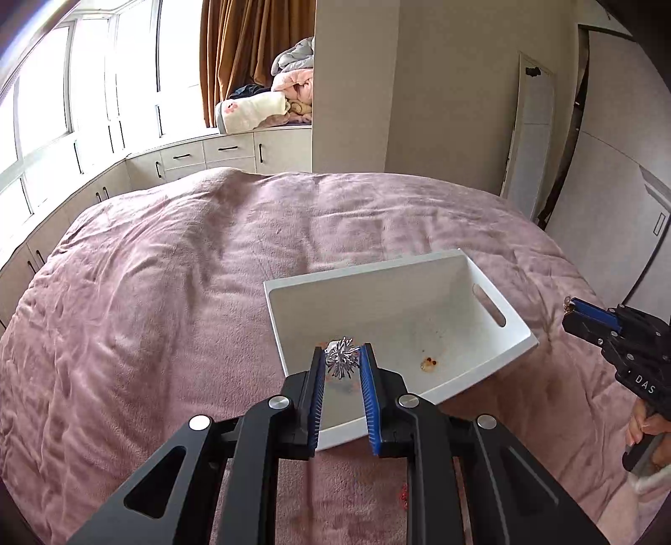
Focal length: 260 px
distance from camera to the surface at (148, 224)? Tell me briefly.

Looks like 49.1 cm.

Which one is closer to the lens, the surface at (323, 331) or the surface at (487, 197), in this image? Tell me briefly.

That would be the surface at (323, 331).

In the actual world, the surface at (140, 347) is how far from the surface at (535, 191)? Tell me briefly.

I'd say 213.5 cm.

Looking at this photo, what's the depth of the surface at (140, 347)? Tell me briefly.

Estimated at 28.1 cm.

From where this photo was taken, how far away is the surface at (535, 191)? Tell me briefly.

Roughly 134.0 cm from the viewpoint.

